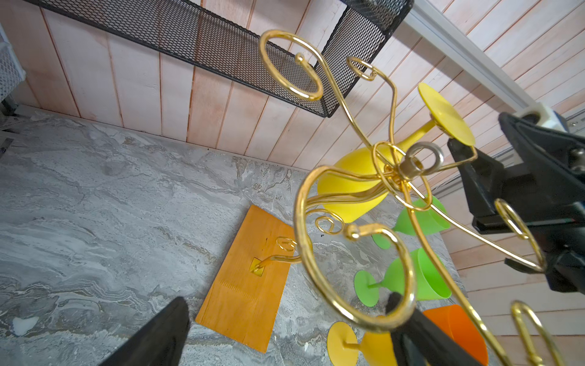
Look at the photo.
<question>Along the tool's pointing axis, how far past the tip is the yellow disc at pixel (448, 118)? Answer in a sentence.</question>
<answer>Counting only the direction the gripper points, the yellow disc at pixel (448, 118) is ahead of the jaw tips by 0.133 metres.</answer>
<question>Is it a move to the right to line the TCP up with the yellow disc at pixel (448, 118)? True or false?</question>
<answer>true</answer>
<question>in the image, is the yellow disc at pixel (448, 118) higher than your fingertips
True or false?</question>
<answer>True.</answer>
